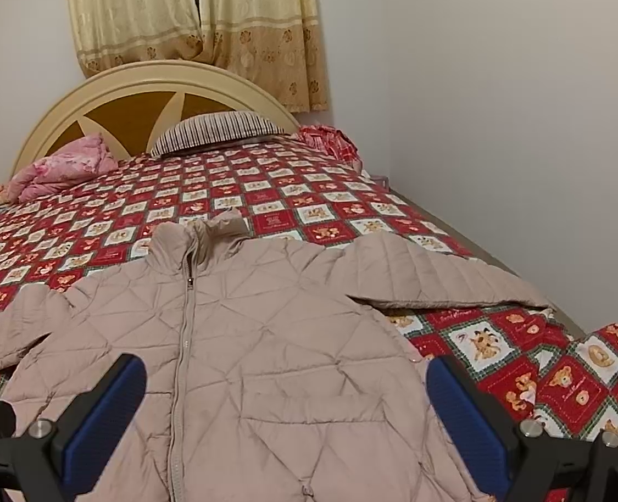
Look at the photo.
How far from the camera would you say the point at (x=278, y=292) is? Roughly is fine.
That's 360mm.

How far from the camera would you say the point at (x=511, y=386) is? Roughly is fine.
That's 243mm.

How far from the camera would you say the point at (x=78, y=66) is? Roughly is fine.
That's 1342mm.

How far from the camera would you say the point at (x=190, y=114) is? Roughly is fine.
That's 1606mm.

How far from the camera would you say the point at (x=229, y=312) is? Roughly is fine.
That's 347mm.

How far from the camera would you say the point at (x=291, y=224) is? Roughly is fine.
That's 616mm.

